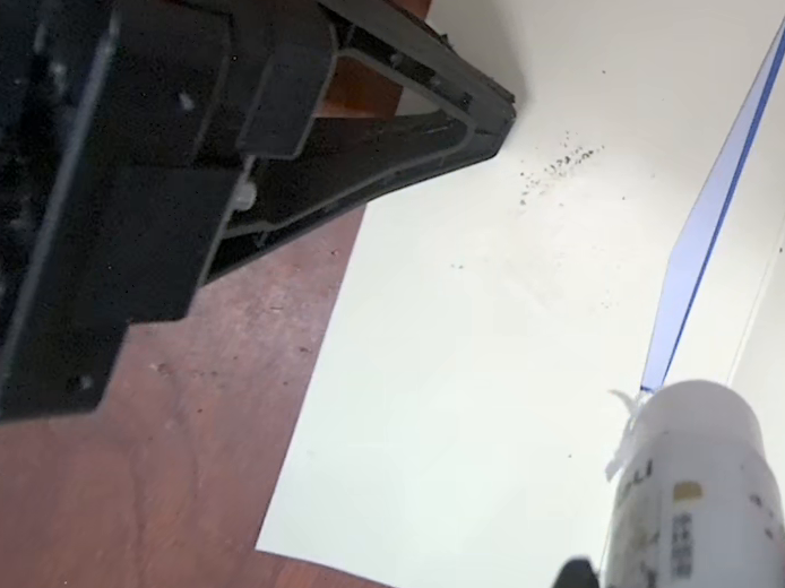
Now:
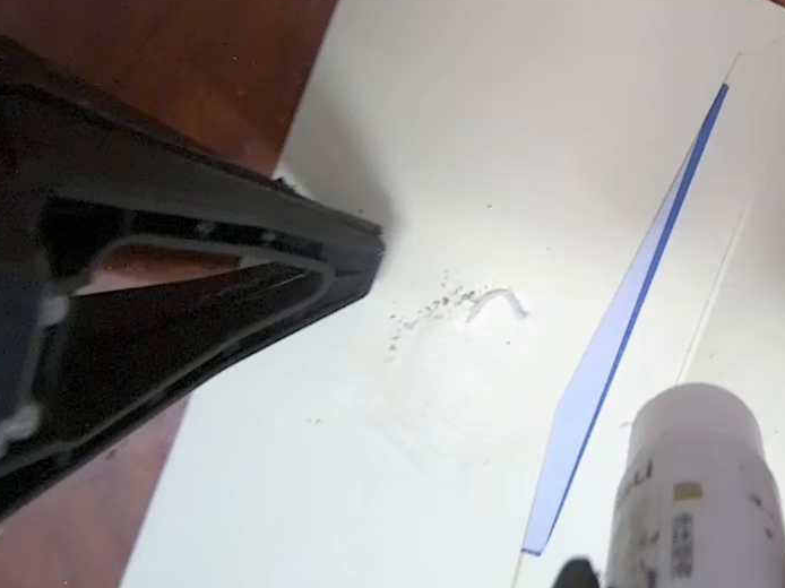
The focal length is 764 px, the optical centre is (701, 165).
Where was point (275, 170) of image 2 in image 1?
[426, 19]
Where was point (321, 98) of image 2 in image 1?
out of view
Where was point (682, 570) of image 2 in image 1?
on the gripper
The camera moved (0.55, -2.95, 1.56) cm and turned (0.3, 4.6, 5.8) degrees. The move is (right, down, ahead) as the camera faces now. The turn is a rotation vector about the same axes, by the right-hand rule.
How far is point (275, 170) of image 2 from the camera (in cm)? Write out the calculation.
Same point in image 1: (426, 19)
Lens distortion: small, but non-square pixels can throw off triangulation
Estimated depth: about 18.0 cm
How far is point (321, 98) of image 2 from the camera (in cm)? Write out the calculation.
Same point in image 1: out of view, so can't triangulate
Estimated depth: about 18.1 cm
